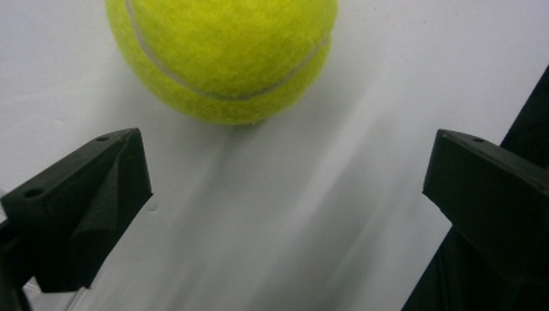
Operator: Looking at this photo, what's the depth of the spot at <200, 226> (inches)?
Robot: About 4.7in from the camera.
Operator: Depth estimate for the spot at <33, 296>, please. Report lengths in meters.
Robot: About 0.100m.
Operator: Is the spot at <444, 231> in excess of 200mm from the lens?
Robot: No
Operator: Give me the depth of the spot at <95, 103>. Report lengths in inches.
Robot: Close to 4.8in.
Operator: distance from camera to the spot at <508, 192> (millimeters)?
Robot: 64mm from the camera.
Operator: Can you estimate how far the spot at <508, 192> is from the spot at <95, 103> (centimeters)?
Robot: Best guess: 14.7cm.
